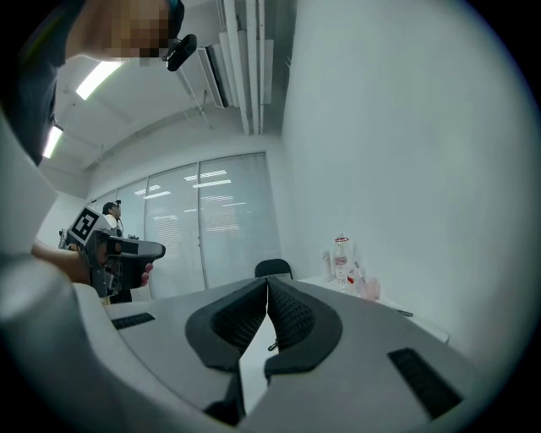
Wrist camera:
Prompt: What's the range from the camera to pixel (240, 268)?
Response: Roughly 1.66 m

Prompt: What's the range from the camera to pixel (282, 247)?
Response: Roughly 1.67 m

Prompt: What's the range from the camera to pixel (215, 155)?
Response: Roughly 1.91 m

